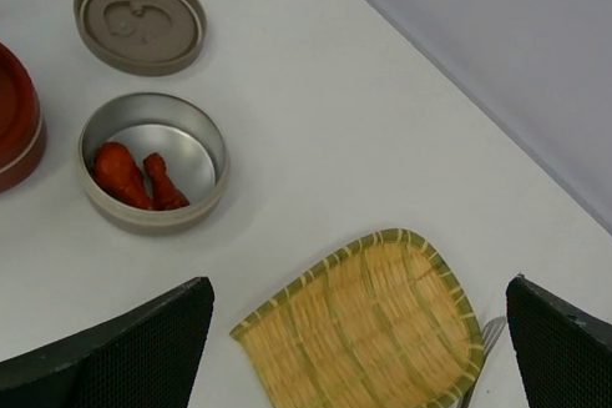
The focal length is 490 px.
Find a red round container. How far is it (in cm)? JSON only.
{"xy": [8, 126], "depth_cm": 33.5}
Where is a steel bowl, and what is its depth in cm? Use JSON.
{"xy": [151, 122], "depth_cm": 42.7}
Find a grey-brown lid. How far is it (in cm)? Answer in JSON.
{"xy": [140, 20], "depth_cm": 47.2}
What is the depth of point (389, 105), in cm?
56.7
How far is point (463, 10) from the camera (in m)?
0.569
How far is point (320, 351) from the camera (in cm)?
41.8
